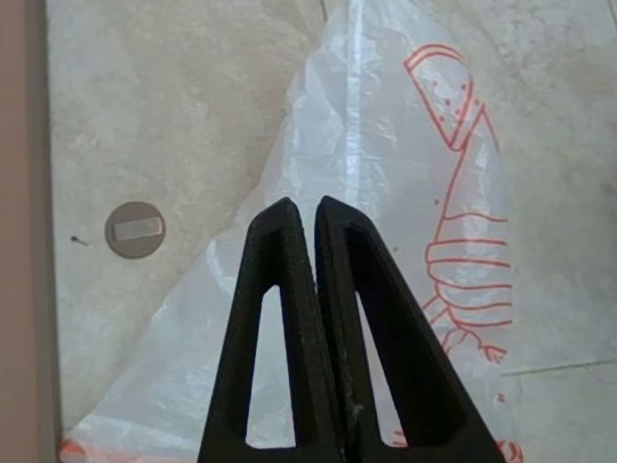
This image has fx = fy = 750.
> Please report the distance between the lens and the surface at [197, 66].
79.1 cm
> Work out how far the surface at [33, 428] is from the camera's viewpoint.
57.1 cm
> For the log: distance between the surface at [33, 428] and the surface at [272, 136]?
36.5 cm
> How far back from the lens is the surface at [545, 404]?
68.2 cm
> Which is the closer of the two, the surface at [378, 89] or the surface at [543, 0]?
The surface at [378, 89]
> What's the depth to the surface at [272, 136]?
76.5 cm
